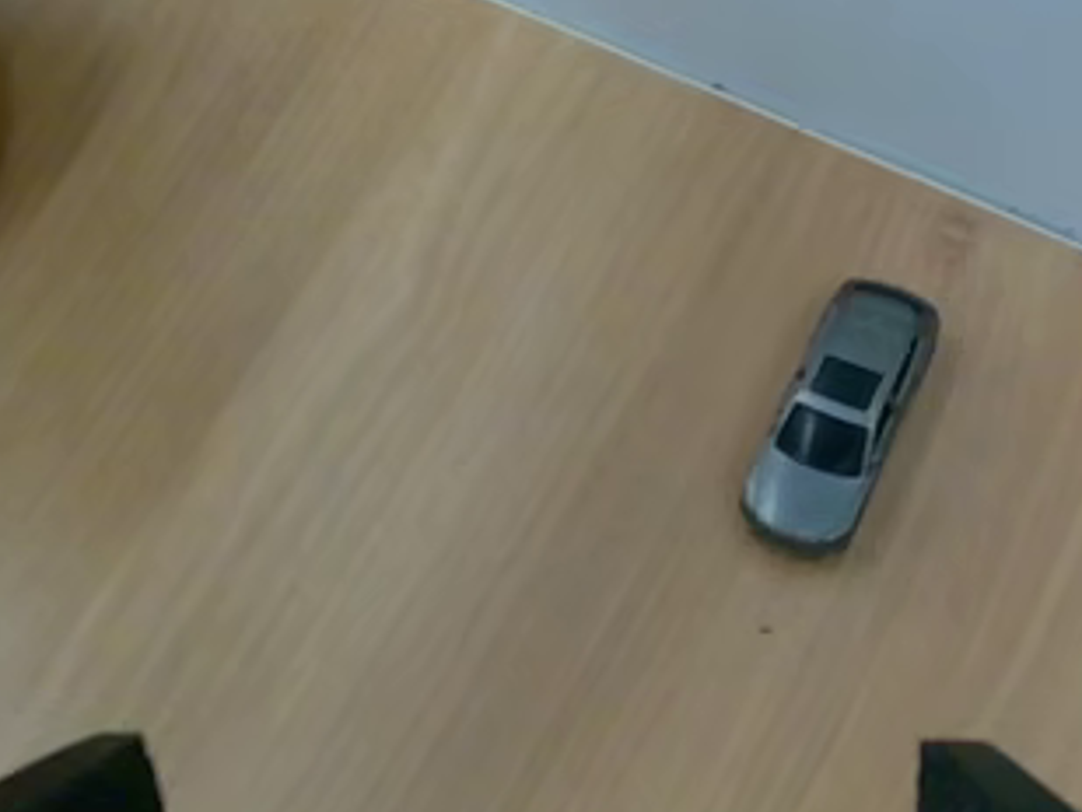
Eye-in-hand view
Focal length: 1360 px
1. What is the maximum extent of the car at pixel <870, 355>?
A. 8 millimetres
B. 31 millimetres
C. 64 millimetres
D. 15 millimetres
C
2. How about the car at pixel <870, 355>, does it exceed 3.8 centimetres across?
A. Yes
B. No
B
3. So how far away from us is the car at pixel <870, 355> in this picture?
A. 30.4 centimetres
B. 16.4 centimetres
A
